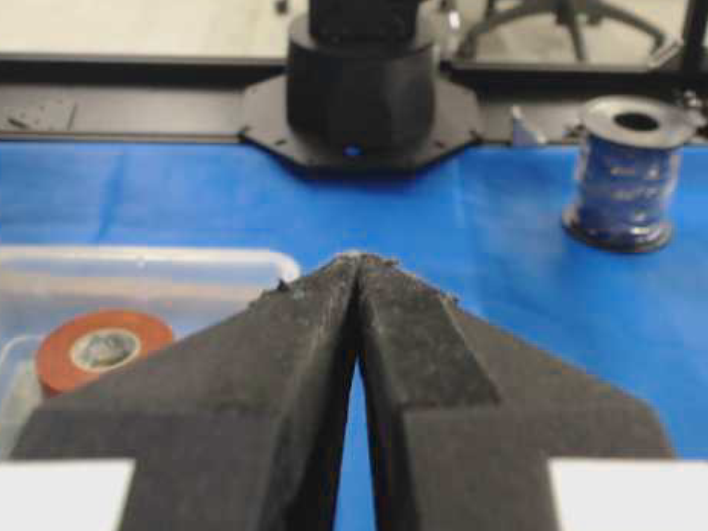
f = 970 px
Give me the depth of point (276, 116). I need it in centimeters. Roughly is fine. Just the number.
75

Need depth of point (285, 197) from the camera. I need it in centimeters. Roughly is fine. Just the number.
67

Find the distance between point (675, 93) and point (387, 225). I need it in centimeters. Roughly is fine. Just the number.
34

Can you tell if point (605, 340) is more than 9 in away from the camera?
Nope.

